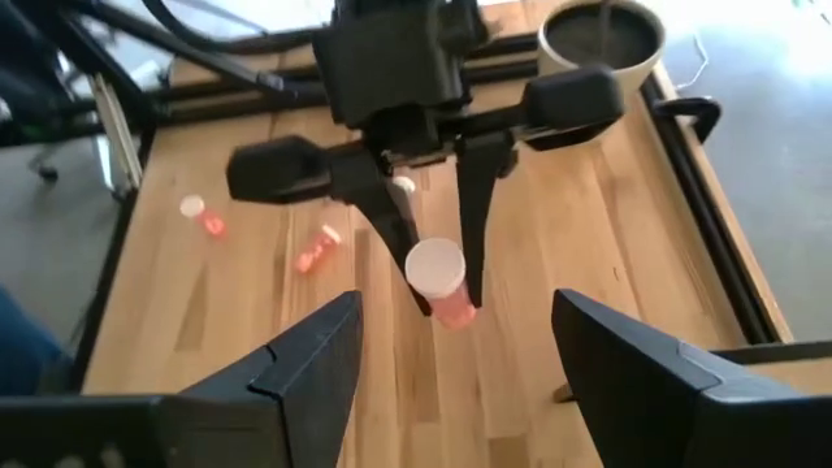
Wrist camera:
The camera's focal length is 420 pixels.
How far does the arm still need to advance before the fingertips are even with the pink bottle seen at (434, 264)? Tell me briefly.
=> 0.069 metres in the pointing direction.
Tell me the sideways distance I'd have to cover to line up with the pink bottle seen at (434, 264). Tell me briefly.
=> About 0.006 metres left, I think.
